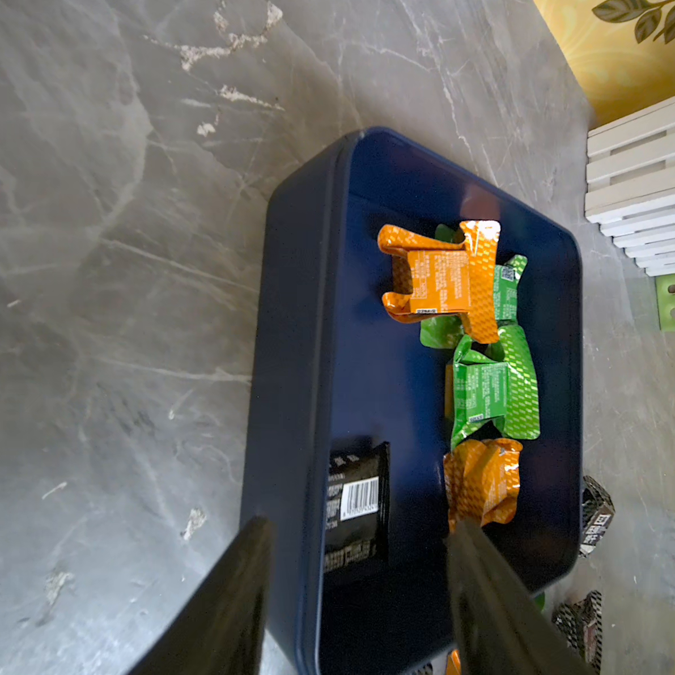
Would the hand remain short of the black packet at (358, 506) following a 1 in forward move along its axis? True or false?
Answer:
true
